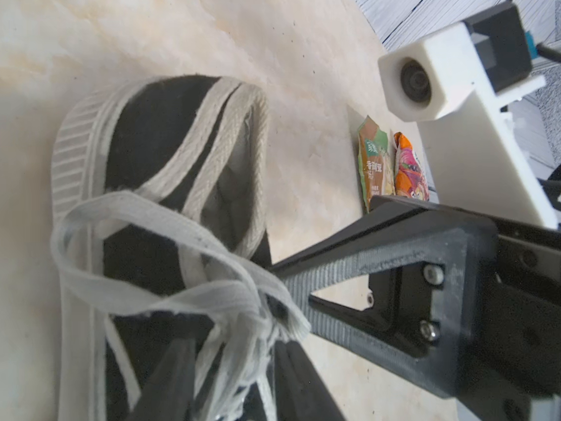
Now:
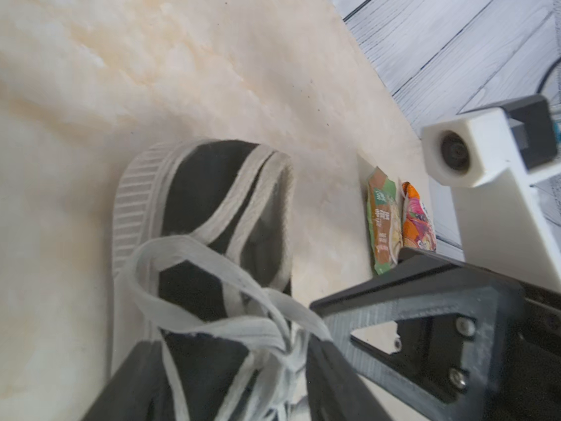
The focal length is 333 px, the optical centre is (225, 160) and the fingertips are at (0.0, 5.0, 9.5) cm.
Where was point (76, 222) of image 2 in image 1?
[5, 186]
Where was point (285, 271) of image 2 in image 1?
[259, 227]
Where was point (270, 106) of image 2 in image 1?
[247, 50]
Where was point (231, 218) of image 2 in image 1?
[189, 169]
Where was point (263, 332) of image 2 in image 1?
[231, 297]
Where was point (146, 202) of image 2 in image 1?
[84, 156]
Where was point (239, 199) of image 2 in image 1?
[198, 145]
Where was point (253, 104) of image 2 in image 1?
[227, 48]
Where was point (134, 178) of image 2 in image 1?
[72, 129]
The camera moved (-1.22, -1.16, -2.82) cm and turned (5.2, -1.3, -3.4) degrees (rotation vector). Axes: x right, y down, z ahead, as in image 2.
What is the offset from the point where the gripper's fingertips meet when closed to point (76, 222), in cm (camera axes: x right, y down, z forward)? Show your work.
Match in image 1: (5, 186)
Lens distortion: small
With the camera's turn undone = (5, 186) rotated by (-5.2, 1.3, 3.4) degrees = (12, 203)
Parallax in x = 12 − 76 = -64 px
Pixels from centre = 12 − 225 = -213 px
Depth = (focal length × move right − pixels from centre × move ahead) / parallax = (333 × (-1.22) − (-213) × (-2.82)) / (-64) = (-406.26 − 600.66) / (-64) = -1006.92 / (-64) = 15.7 cm
Right of the camera ≈ -7.1 cm
Down from the camera ≈ 2.7 cm
From the fingertips = (right, down, depth) − fingertips = (-7.1, 2.7, 15.7) − (0.0, 5.0, 9.5) = (-7.1, -2.3, 6.2) cm
Between the fingers? no
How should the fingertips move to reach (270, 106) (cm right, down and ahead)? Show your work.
Match in image 1: (247, 50)
Lens distortion: small, but non-square pixels can throw off triangulation
Depth ≈ 31.0 cm
Right of the camera ≈ 4.2 cm
Down from the camera ≈ -4.7 cm
From the fingertips = (right, down, depth) − fingertips = (4.2, -4.7, 31.0) − (0.0, 5.0, 9.5) = (4.2, -9.7, 21.5) cm
Between the fingers? no
